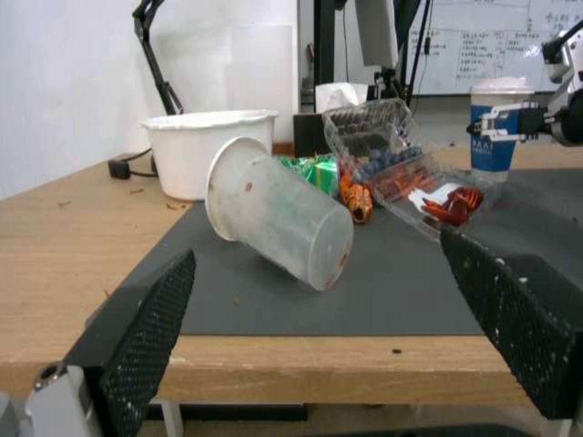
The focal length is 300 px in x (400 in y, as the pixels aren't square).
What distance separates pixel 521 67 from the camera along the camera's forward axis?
7.578 ft

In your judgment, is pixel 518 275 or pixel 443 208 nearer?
pixel 518 275

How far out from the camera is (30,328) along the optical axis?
23.2cm

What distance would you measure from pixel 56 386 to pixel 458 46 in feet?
9.202

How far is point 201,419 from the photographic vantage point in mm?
1098

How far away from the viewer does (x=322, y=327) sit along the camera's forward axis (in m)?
0.219

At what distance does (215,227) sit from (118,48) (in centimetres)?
68.1

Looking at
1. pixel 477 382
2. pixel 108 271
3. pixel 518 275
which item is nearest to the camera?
pixel 518 275

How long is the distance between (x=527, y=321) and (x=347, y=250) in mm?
192

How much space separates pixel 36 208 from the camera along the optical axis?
47.0cm

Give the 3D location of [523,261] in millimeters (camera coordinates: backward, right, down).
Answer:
(-85, 68, 9)

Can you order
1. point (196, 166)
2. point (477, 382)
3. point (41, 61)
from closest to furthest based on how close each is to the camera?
point (477, 382) → point (196, 166) → point (41, 61)

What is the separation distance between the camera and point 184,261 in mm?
110

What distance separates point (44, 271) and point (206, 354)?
0.745 ft

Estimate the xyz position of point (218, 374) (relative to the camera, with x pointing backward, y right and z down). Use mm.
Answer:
(-193, -47, 75)

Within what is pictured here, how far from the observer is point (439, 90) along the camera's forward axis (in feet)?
7.737

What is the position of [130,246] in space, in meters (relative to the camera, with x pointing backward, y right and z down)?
(-0.346, -0.188, 0.023)

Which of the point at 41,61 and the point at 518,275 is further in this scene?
the point at 41,61

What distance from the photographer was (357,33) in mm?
2342

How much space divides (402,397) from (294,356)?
0.072 metres

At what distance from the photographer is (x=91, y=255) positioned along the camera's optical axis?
331 millimetres

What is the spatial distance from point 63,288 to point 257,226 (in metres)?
0.191
